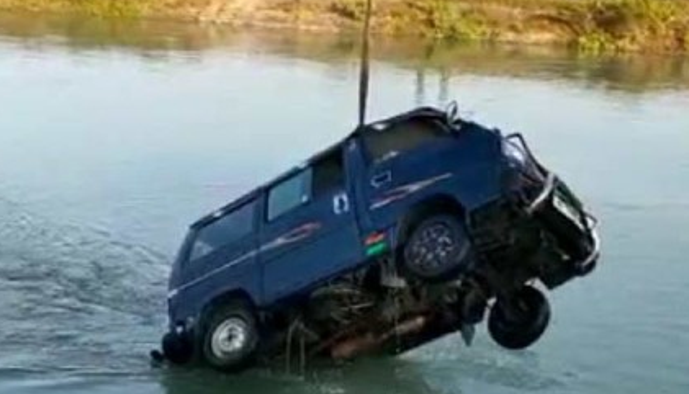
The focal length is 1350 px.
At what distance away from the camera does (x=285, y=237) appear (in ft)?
41.2

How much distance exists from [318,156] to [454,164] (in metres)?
1.48

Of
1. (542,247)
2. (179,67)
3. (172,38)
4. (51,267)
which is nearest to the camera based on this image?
(542,247)

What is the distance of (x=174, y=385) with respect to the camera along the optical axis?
13.4 m

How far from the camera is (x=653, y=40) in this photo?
6258 centimetres

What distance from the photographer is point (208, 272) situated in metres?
13.1

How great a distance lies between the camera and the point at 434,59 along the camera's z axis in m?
51.5

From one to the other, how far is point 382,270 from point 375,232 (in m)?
0.40

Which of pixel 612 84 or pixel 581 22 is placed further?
pixel 581 22

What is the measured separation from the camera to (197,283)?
13235 millimetres

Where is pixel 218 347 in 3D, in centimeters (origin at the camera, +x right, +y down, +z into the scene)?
(-123, 146, 1305)

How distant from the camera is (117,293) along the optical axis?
16.9 m

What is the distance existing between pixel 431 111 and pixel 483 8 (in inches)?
2156

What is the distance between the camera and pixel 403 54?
5315 cm

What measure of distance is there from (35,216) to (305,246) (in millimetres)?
9614

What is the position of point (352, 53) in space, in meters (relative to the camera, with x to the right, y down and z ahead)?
(0.32, -5.66, 53.22)

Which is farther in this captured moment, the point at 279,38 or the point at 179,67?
the point at 279,38

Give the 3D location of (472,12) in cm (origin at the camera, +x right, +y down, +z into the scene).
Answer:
(612, -887, 6509)

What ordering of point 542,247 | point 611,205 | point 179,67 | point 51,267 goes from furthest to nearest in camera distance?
1. point 179,67
2. point 611,205
3. point 51,267
4. point 542,247

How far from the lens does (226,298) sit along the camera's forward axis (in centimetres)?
1303

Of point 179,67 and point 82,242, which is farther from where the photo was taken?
point 179,67

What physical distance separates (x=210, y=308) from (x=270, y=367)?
96 cm

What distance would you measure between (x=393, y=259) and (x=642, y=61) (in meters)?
46.5
